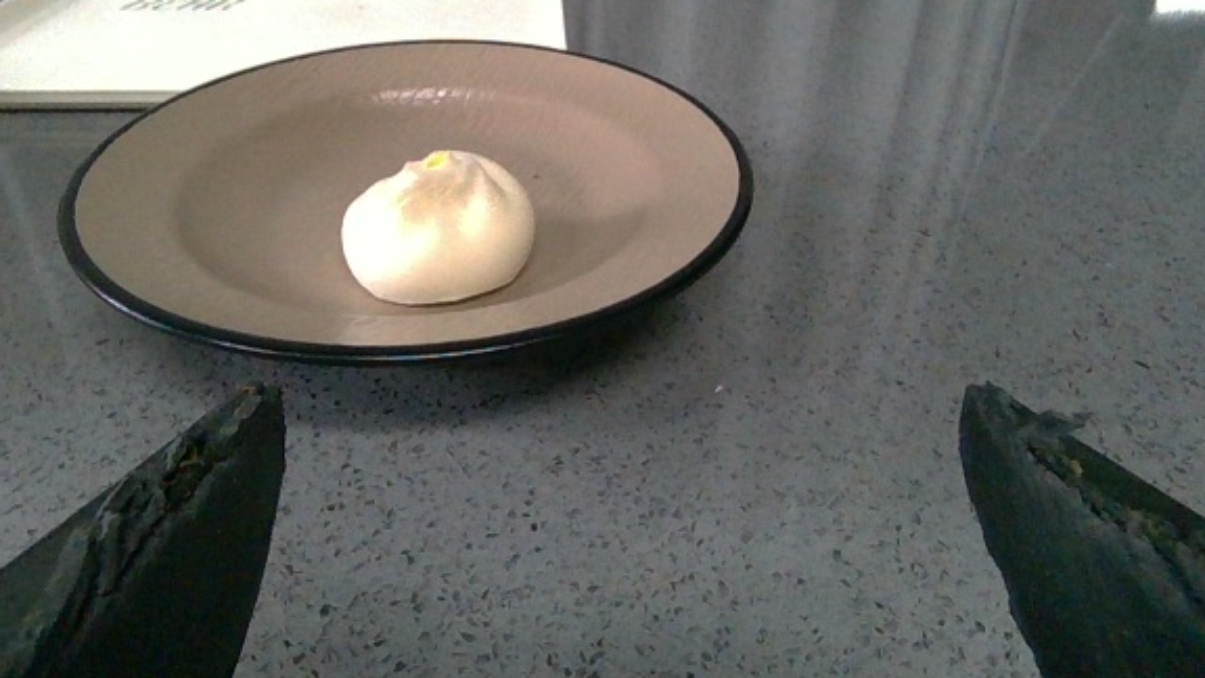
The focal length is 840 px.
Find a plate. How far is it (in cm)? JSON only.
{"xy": [203, 212], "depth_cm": 28.8}
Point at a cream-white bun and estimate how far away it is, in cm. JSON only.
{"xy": [440, 231], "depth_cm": 24.1}
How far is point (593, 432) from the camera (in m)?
0.239
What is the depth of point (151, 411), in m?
0.245
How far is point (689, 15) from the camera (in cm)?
59.5
